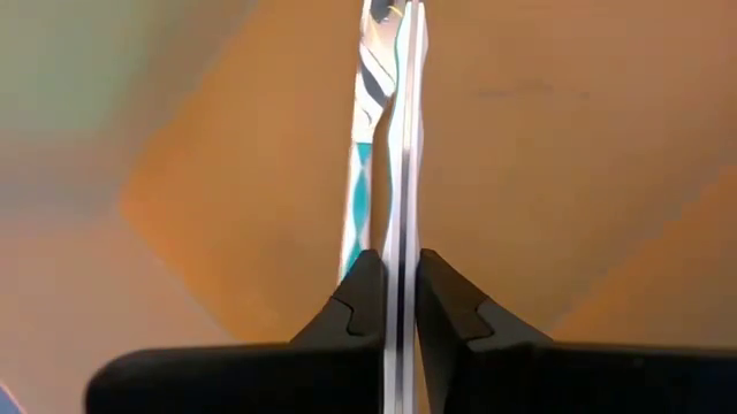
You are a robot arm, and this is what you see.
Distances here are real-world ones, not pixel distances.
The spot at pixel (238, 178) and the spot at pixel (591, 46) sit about 0.144 meters from each other.
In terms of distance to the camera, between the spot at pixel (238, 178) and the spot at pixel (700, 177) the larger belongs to the spot at pixel (238, 178).
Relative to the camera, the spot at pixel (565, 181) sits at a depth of 0.133 meters.
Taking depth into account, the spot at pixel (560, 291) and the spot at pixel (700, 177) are 0.058 meters apart.
